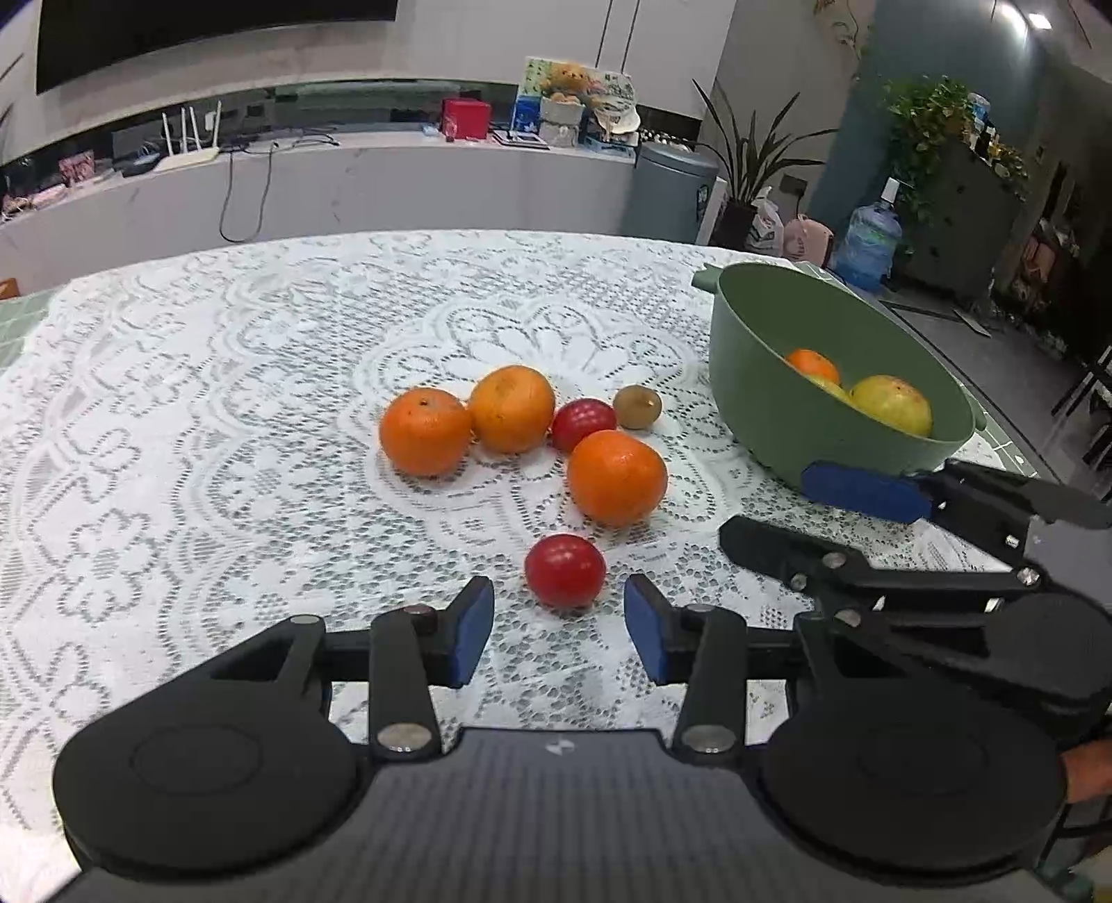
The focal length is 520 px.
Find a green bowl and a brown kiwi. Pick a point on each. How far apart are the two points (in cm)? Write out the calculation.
Green bowl: at (757, 410), depth ≈ 26.7 cm
Brown kiwi: at (636, 407), depth ≈ 29.3 cm
Gap across the image ≈ 6.3 cm
Depth gap = 29.3 - 26.7 = 2.6 cm
Total distance = √(gap across the image² + depth gap²) = √(6.3² + 2.6²) = 6.8 cm
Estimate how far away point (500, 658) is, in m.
0.192
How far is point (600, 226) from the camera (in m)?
1.614
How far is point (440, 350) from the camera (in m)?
0.331
